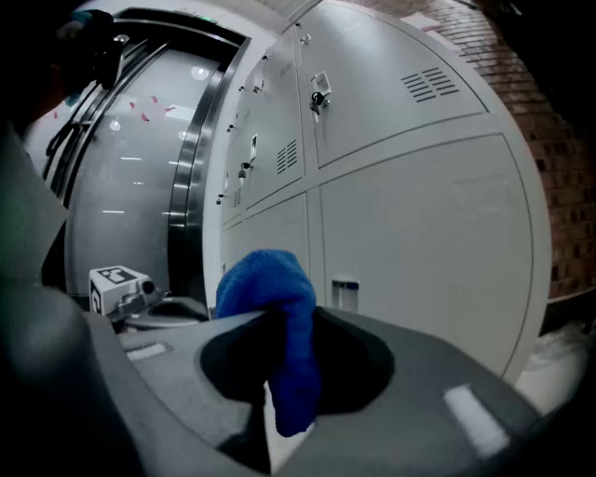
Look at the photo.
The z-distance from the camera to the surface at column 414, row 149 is 12.0 centimetres.
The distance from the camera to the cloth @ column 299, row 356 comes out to 9.0 centimetres.
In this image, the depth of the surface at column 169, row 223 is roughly 56.4 centimetres.
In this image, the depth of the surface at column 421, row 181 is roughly 11.9 centimetres.
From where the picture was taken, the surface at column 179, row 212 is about 58.8 centimetres away.
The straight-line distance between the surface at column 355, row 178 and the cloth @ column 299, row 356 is 20.8 centimetres.
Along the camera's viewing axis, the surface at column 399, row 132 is 12.9 centimetres out.
